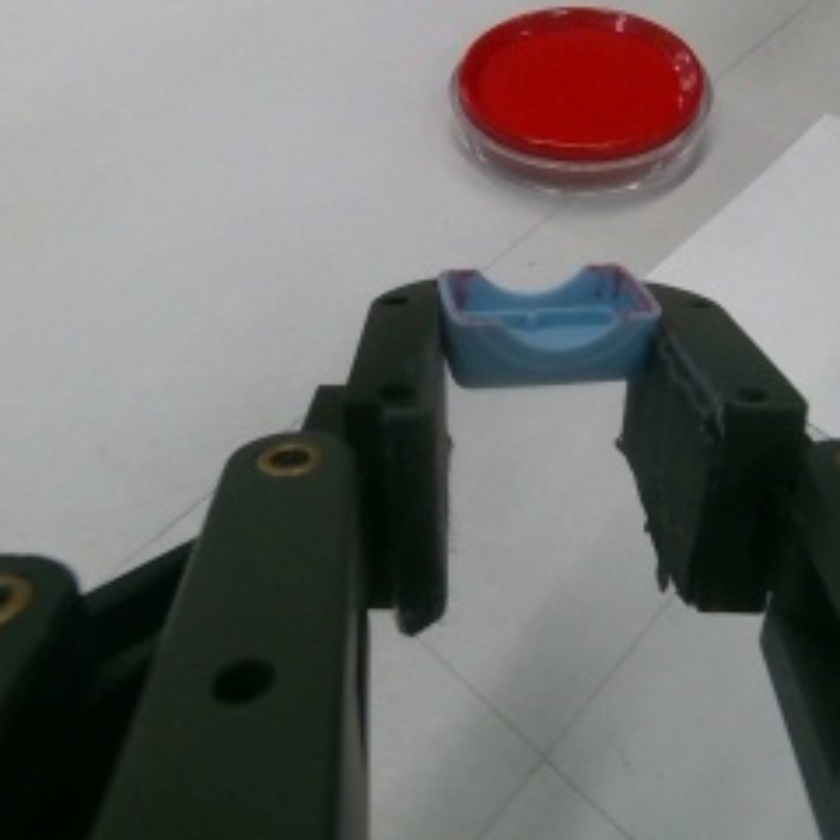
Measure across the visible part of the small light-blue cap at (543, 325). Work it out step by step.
Real size: about 2.3 cm
Edge pixels: (447, 330), (661, 321)
Size in pixels = sqrt((661 - 447)^2 + (330 - 321)^2) = 214 px
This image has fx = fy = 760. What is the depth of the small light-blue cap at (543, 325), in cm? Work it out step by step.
Depth = focal length * real size / size in pixels = 760 * 2.3 / 214 = 8.2 cm
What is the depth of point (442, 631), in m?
0.154
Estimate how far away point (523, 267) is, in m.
0.210
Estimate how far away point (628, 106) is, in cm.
22.9
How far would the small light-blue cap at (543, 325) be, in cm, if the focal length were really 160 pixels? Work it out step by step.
Depth = focal length * real size / size in pixels = 160 * 2.3 / 214 = 1.7 cm
